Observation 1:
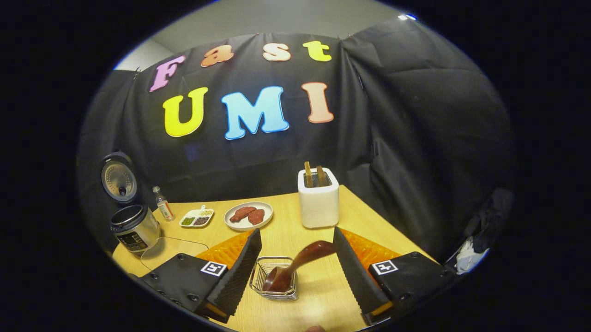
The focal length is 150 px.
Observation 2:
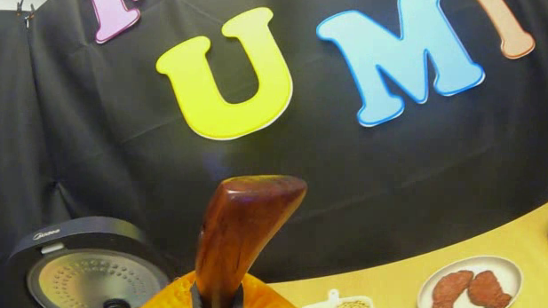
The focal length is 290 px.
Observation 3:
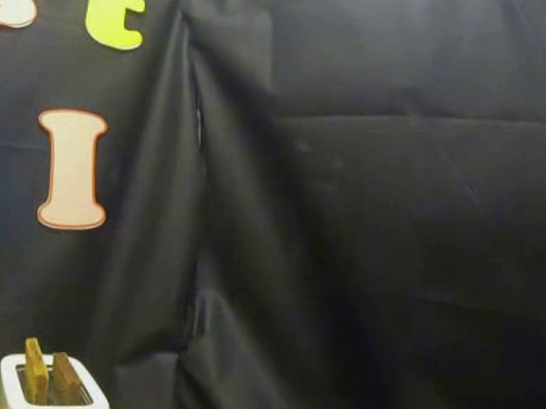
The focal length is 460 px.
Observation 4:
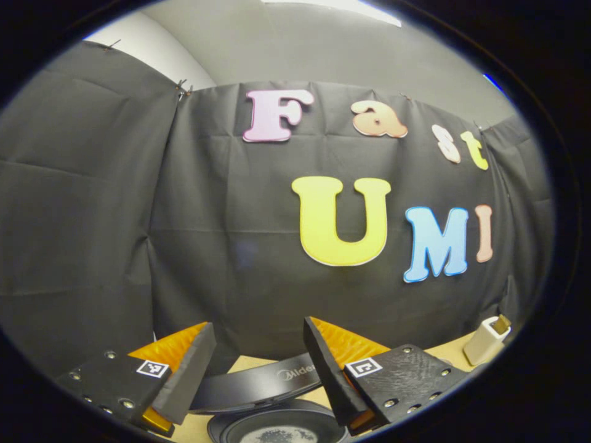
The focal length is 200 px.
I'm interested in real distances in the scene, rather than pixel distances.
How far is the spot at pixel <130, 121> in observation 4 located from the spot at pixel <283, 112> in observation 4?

64.3 centimeters

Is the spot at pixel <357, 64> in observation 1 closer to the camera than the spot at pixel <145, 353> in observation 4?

no

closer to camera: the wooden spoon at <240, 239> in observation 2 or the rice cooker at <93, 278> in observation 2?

the wooden spoon

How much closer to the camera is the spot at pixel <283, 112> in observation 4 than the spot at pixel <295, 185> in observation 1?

17.2 centimeters

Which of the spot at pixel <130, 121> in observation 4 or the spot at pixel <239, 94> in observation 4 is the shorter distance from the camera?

the spot at pixel <130, 121> in observation 4

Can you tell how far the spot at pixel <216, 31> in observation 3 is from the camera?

122.5 centimeters

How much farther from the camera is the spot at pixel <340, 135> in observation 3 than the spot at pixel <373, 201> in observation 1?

14.7 centimeters

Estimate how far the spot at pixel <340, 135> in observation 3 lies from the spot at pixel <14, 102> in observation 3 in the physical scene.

70.9 centimeters

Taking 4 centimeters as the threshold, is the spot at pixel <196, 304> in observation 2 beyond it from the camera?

yes

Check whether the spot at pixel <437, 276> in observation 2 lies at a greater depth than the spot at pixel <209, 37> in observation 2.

no

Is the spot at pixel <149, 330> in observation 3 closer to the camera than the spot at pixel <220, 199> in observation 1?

no

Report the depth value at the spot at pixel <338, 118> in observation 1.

88.1 centimeters

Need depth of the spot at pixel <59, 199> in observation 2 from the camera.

76.1 centimeters

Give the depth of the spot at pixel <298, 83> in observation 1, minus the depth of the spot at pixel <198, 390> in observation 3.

-15.3 centimeters

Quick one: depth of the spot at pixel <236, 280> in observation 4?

59.7 centimeters

